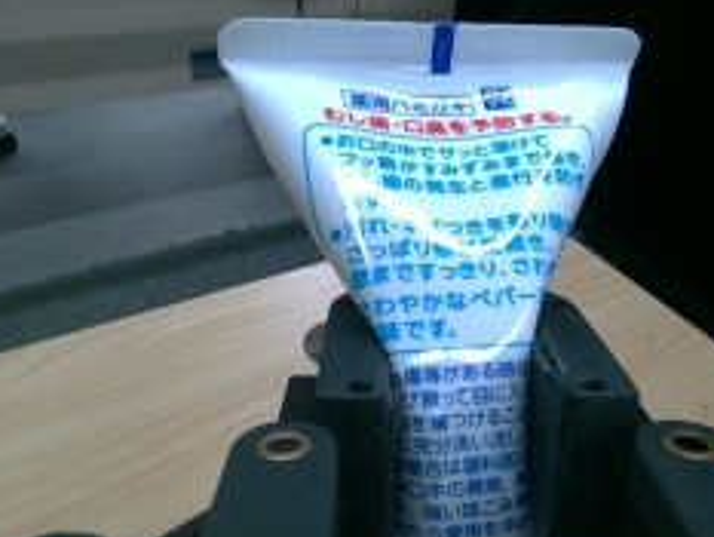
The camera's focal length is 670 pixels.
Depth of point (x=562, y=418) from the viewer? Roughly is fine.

3 in

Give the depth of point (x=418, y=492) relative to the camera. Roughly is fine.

3 in

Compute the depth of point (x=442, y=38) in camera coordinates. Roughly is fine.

4 in

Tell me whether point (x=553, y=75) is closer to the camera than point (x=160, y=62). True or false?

true

